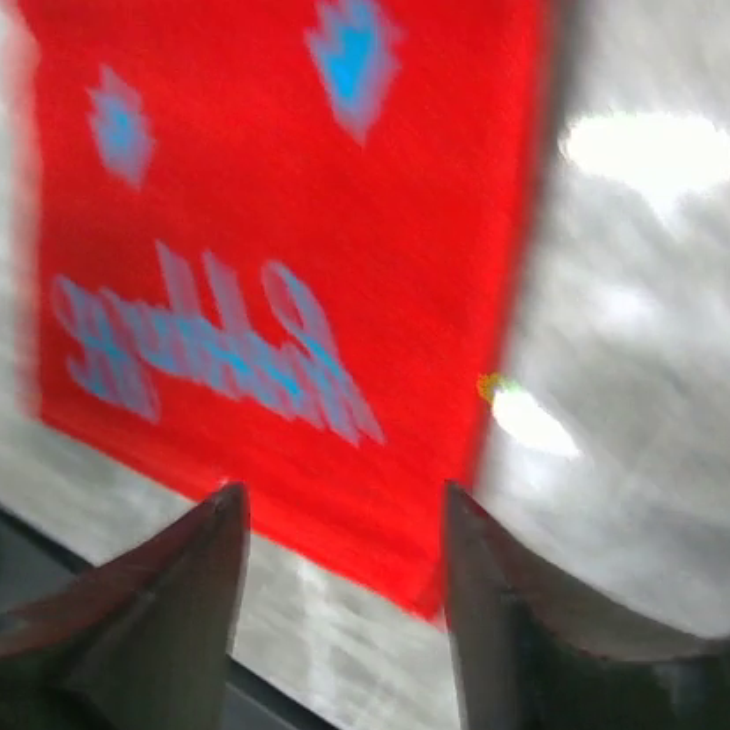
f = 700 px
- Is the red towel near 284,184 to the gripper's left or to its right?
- left
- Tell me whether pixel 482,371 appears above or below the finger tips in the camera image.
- above
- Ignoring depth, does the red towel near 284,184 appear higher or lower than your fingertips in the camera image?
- higher
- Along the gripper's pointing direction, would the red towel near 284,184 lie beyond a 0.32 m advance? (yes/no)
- no
